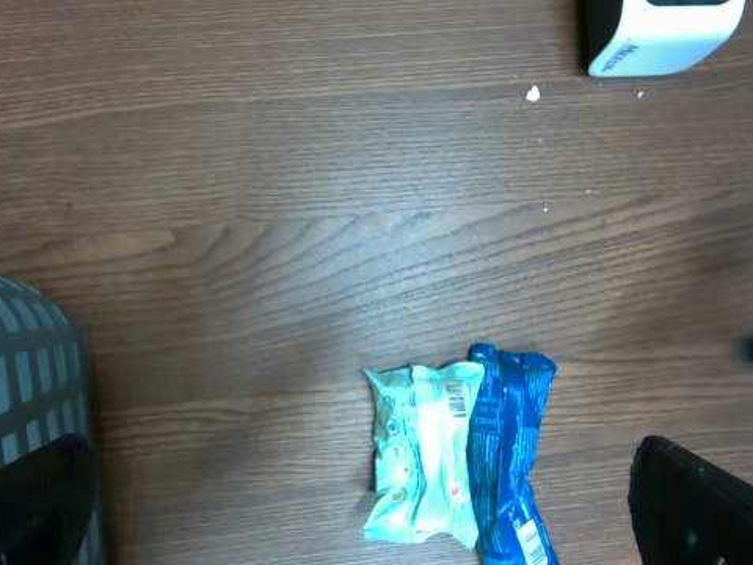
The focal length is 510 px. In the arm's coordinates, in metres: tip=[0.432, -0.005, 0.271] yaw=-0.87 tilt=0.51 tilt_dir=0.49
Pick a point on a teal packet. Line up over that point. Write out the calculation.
Teal packet: pixel (424, 397)
Going straight down, the gripper lands at: (309, 344)
Error right in the image ~ 0.079 m
Error up in the image ~ -0.035 m
Image right, in the arm's axes = (cos(yaw), sin(yaw)) = (cos(-0.87), sin(-0.87)) = (0.645, -0.764)
Image up, in the arm's axes = (-sin(yaw), cos(yaw)) = (0.764, 0.645)
Move = error right * image right + error up * image up = 0.079 * (0.645, -0.764) + (-0.035) * (0.764, 0.645) = (0.024, -0.083) m
Goal = tip + move = (0.432, -0.005) + (0.024, -0.083) = (0.456, -0.088) m
Length of the move = sqrt(0.024**2 + (-0.083)**2) = 0.086 m
Lined up before the move (within 0.02 m)? 0.086 >= 0.02, so no
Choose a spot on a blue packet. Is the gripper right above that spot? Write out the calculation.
Blue packet: pixel (504, 476)
Going straight down, the gripper lands at: (309, 344)
Error right in the image ~ 0.133 m
Error up in the image ~ -0.087 m
Image right, in the arm's axes = (cos(yaw), sin(yaw)) = (cos(-0.87), sin(-0.87)) = (0.645, -0.764)
Image up, in the arm's axes = (-sin(yaw), cos(yaw)) = (0.764, 0.645)
Move = error right * image right + error up * image up = 0.133 * (0.645, -0.764) + (-0.087) * (0.764, 0.645) = (0.019, -0.158) m
Goal = tip + move = (0.432, -0.005) + (0.019, -0.158) = (0.451, -0.163) m
Length of the move = sqrt(0.019**2 + (-0.158)**2) = 0.159 m
Lined up (within 0.02 m)? 0.159 >= 0.02, so no
